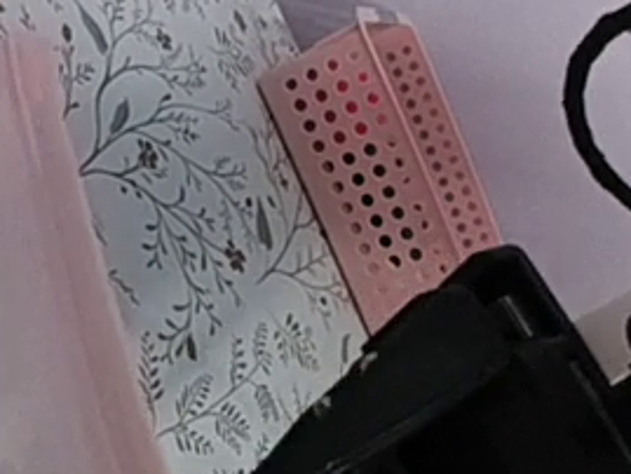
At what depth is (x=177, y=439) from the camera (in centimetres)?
30.9

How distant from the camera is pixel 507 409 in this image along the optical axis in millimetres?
163

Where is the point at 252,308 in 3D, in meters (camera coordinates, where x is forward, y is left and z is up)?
(0.407, 0.032, -0.036)

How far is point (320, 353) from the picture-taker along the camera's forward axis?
46.4 cm

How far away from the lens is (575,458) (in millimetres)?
153

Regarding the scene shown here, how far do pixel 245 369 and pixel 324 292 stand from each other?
0.138 meters

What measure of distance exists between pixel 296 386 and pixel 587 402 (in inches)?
10.65

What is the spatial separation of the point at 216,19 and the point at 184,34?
6.4cm

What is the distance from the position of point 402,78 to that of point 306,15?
0.100 m

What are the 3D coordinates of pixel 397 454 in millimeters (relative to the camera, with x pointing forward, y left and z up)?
(186, -20, -52)

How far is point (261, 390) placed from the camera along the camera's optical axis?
1.264 ft

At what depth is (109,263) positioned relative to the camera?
1.022 ft

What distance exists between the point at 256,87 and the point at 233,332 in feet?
0.668

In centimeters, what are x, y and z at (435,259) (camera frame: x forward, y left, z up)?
(51.8, -7.8, -1.4)

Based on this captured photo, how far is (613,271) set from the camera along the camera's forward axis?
699 millimetres

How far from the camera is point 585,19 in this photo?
0.642 meters

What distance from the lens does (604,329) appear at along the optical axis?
20.6 cm
